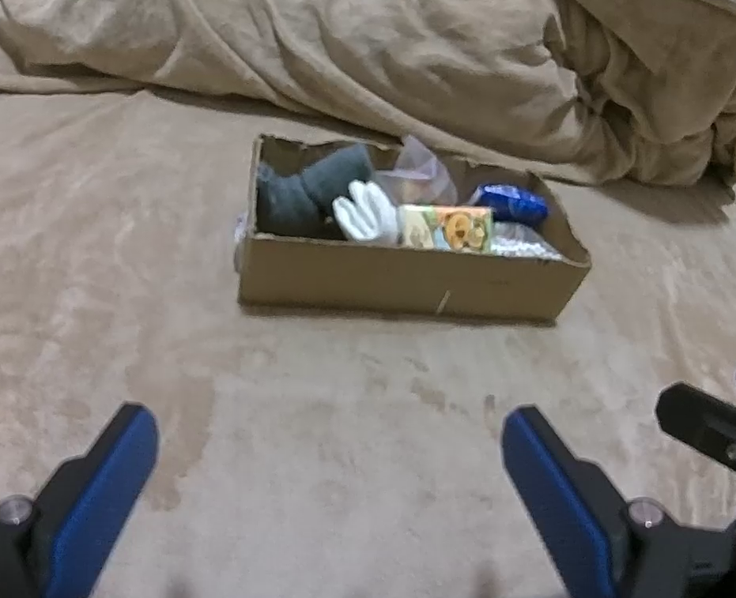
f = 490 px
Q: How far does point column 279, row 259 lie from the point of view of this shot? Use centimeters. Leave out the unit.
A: 30
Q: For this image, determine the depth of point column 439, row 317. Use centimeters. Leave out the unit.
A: 36
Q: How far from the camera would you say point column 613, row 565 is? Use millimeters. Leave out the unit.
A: 67
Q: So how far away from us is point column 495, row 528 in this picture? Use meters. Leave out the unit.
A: 0.27
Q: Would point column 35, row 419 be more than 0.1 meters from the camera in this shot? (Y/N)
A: Y
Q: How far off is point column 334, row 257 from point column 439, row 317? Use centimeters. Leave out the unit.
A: 10
